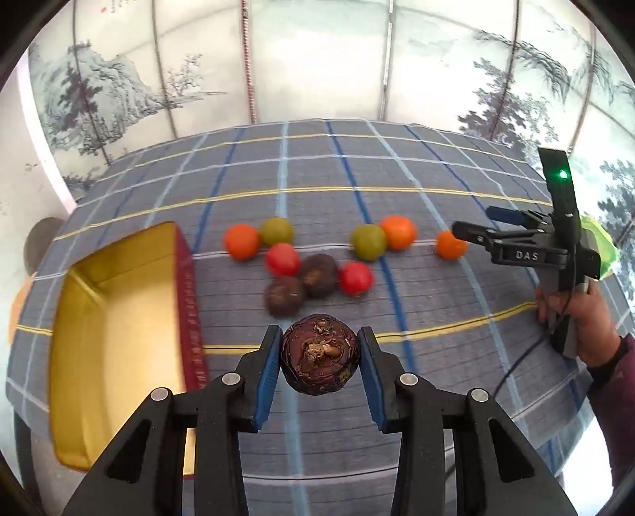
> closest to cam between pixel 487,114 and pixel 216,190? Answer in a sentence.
Pixel 216,190 is the nearer one.
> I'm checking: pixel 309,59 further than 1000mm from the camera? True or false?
False
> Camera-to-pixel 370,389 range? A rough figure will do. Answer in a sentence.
Its depth is about 84mm.
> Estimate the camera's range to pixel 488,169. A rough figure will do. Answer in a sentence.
It's 477mm away.
